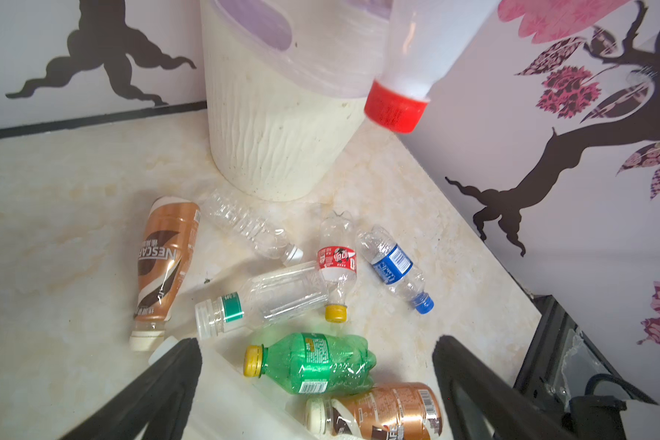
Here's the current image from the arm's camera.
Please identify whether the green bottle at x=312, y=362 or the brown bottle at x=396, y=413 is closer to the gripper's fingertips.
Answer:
The green bottle
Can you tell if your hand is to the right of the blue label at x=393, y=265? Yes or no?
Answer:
No
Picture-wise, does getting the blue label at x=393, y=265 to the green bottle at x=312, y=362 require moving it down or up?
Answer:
Down
